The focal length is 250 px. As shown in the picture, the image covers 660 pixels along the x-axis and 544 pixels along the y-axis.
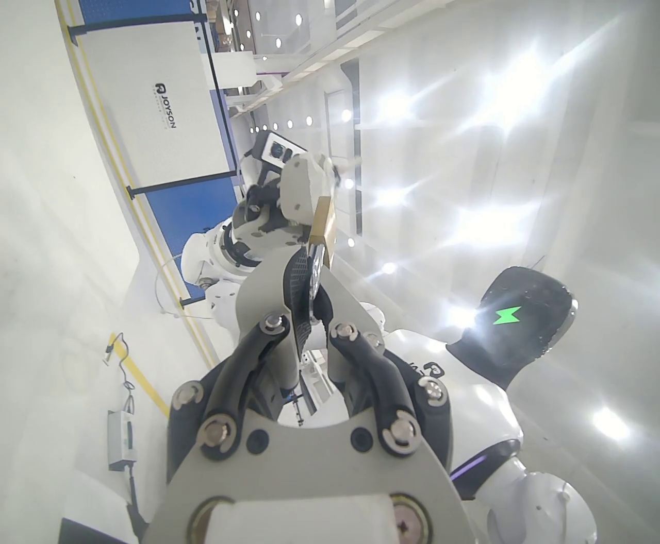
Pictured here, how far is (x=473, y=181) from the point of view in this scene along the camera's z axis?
440.7 centimetres

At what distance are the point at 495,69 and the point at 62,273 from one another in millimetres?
5389

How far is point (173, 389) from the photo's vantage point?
2171 mm

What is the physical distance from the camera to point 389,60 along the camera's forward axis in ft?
16.694

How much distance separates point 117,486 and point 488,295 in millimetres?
1708

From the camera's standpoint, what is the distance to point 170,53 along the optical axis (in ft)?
6.966

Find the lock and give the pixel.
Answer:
[324, 226]

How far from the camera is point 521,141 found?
352.9 centimetres

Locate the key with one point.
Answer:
(347, 163)

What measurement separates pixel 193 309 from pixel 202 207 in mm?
1476

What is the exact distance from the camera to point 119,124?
2261 mm

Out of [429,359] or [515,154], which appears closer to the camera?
[429,359]

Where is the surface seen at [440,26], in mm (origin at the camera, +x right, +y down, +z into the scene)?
(2101, -4316, 3984)

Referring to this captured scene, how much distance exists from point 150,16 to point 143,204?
174.4 cm

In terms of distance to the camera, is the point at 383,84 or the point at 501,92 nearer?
the point at 501,92

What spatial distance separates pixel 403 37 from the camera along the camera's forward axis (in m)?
4.645

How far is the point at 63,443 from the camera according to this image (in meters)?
0.222

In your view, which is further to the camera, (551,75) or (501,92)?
(501,92)

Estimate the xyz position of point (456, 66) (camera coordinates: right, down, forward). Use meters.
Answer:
(2.332, -3.534, 3.994)
